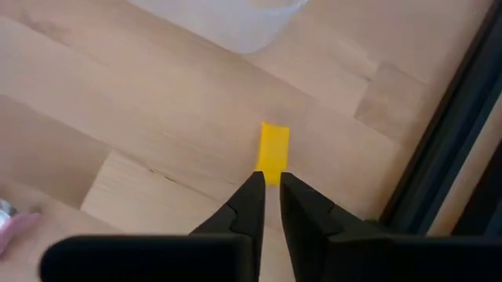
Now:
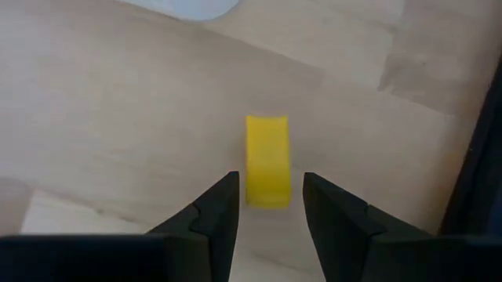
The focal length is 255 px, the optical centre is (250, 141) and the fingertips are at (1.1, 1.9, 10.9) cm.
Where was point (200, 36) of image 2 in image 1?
[238, 64]
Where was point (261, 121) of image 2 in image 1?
[271, 128]
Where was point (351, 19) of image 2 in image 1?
[342, 69]
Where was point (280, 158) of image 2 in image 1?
[281, 155]
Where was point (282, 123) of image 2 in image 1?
[286, 131]
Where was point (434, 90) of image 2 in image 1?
[390, 124]
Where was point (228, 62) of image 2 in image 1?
[255, 84]
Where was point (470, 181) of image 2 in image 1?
[402, 189]
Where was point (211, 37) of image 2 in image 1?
[246, 65]
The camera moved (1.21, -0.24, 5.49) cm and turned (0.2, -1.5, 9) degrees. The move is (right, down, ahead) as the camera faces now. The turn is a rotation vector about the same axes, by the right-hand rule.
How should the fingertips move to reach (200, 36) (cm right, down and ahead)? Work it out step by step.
In image 1: (238, 64)
Lens distortion: small
Corrected for the turn = (238, 64) rotated by (-0.2, 1.5, -9) degrees = (233, 67)
Disparity in x = 233 - 200 = 33 px
Pixels from centre = 233 - 250 = -17 px
Depth = (focal length * move right - pixels from centre * move ahead) / disparity = (255 * 1.21 - (-17) * 5.49) / 33 = (308.55 - (-93.33)) / 33 = 401.88 / 33 = 12.2 cm
Right of the camera = (x - centre x) * depth / focal length = (200 - 250) * 12.2 / 255 = -2.4 cm
Down from the camera = (y - centre y) * depth / focal length = (36 - 141) * 12.2 / 255 = -5.0 cm
From the fingertips = (right, down, depth) - fingertips = (-2.4, -5.0, 12.2) - (1.1, 1.9, 10.9) = (-3.5, -6.9, 1.3) cm
Would the fingertips close on that exact spot? no
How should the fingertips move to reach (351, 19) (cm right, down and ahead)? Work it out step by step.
In image 1: (342, 69)
Lens distortion: small
Corrected for the turn = (342, 69) rotated by (-0.2, 1.5, -9) degrees = (337, 55)
Disparity in y = 55 - 19 = 36 px
Pixels from centre = 55 - 141 = -86 px
Depth = (focal length * move down - pixels from centre * move ahead) / disparity = (255 * (-0.24) - (-86) * 5.49) / 36 = (-61.2 - (-472.14)) / 36 = 410.94 / 36 = 11.4 cm
Right of the camera = (x - centre x) * depth / focal length = (351 - 250) * 11.4 / 255 = 4.5 cm
Down from the camera = (y - centre y) * depth / focal length = (19 - 141) * 11.4 / 255 = -5.5 cm
From the fingertips = (right, down, depth) - fingertips = (4.5, -5.5, 11.4) - (1.1, 1.9, 10.9) = (3.4, -7.4, 0.5) cm
Would the fingertips close on that exact spot? no
